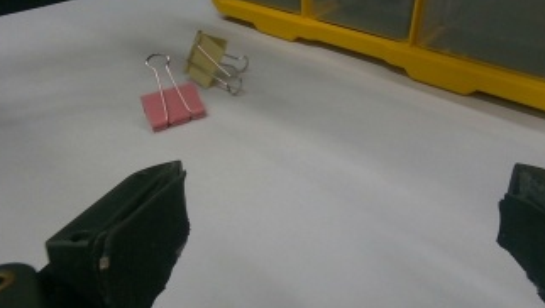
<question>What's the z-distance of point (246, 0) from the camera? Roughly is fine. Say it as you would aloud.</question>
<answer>Forty-four centimetres</answer>
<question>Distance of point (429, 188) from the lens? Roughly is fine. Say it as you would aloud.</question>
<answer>Twenty-two centimetres</answer>
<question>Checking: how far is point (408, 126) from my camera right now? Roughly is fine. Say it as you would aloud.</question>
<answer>Twenty-seven centimetres</answer>
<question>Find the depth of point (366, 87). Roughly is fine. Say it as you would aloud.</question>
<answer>Thirty-two centimetres</answer>
